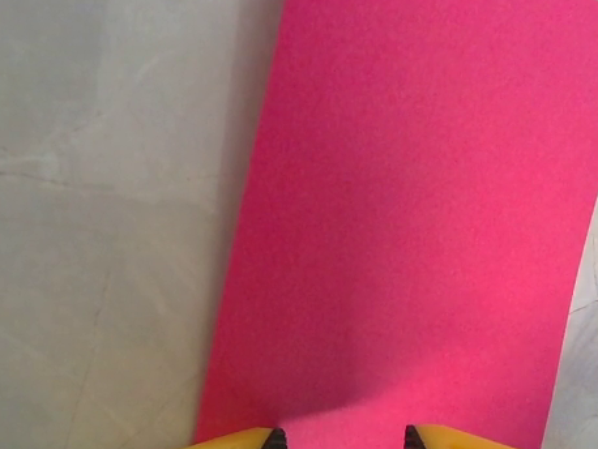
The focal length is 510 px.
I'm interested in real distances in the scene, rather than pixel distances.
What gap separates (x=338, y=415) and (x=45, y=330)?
55 mm

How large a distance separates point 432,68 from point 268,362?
0.056 metres

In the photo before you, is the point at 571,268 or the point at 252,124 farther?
the point at 571,268

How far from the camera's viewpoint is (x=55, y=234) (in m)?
0.064

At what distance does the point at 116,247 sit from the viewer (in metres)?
0.068

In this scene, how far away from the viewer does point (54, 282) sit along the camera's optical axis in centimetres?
6.5

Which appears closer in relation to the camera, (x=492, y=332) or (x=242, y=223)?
(x=242, y=223)

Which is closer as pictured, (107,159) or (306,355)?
(107,159)

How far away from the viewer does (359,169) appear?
8.4cm

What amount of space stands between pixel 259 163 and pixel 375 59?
2.4 centimetres

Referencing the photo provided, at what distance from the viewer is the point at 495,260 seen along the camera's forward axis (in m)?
0.108

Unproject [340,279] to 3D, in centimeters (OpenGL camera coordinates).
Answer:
(0.7, -1.0, -8.8)

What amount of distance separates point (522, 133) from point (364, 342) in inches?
2.06

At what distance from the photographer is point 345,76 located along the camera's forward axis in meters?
0.077

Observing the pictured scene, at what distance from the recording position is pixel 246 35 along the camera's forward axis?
2.70 inches

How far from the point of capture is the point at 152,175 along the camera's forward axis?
0.067m

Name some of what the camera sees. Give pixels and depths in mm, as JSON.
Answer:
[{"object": "sheet", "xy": [422, 202], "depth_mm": 93}]

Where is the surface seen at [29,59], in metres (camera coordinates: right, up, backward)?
(-0.029, 0.018, -0.058)
